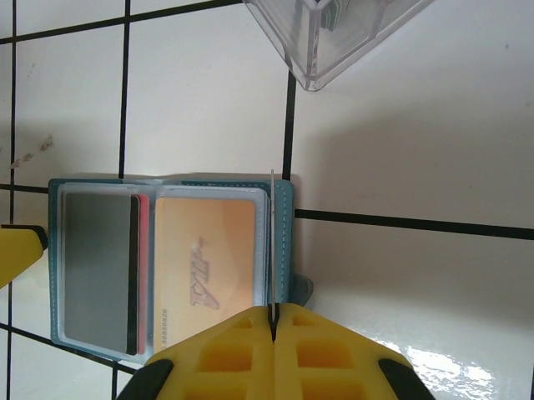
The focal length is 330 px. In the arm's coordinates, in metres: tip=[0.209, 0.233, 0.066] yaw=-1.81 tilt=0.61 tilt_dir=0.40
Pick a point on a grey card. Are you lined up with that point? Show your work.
Grey card: at (96, 267)
Spot straight below the gripper: (323, 282)
Gap right in the image: about -0.125 m
Gap up in the image: about 0.003 m
Image right, in the arm's axes = (cos(yaw), sin(yaw)) = (cos(-1.81), sin(-1.81)) = (-0.237, -0.972)
Image up, in the arm's axes = (-sin(yaw), cos(yaw)) = (0.972, -0.237)
Move = gap right * image right + gap up * image up = -0.125 * (-0.237, -0.972) + 0.003 * (0.972, -0.237) = (0.033, 0.121) m
New position = tip + move = (0.209, 0.233) + (0.033, 0.121) = (0.242, 0.354) m
Distance to move = sqrt(0.033^2 + 0.121^2) = 0.125 m
Lined up (within 0.02 m)? 0.125 >= 0.02, so no
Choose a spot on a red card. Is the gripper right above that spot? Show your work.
Red card: at (143, 267)
Spot straight below the gripper: (323, 282)
Gap right in the image: about -0.092 m
Gap up in the image: about 0.004 m
Image right, in the arm's axes = (cos(yaw), sin(yaw)) = (cos(-1.81), sin(-1.81)) = (-0.237, -0.972)
Image up, in the arm's axes = (-sin(yaw), cos(yaw)) = (0.972, -0.237)
Move = gap right * image right + gap up * image up = -0.092 * (-0.237, -0.972) + 0.004 * (0.972, -0.237) = (0.026, 0.088) m
New position = tip + move = (0.209, 0.233) + (0.026, 0.088) = (0.235, 0.321) m
Distance to move = sqrt(0.026^2 + 0.088^2) = 0.092 m
Lined up (within 0.02 m)? 0.092 >= 0.02, so no
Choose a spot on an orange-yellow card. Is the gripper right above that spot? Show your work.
Orange-yellow card: at (204, 267)
Spot straight below the gripper: (323, 282)
Gap right in the image: about -0.053 m
Gap up in the image: about 0.007 m
Image right, in the arm's axes = (cos(yaw), sin(yaw)) = (cos(-1.81), sin(-1.81)) = (-0.237, -0.972)
Image up, in the arm's axes = (-sin(yaw), cos(yaw)) = (0.972, -0.237)
Move = gap right * image right + gap up * image up = -0.053 * (-0.237, -0.972) + 0.007 * (0.972, -0.237) = (0.019, 0.050) m
New position = tip + move = (0.209, 0.233) + (0.019, 0.050) = (0.228, 0.283) m
Distance to move = sqrt(0.019^2 + 0.050^2) = 0.053 m
Lined up (within 0.02 m)? 0.053 >= 0.02, so no
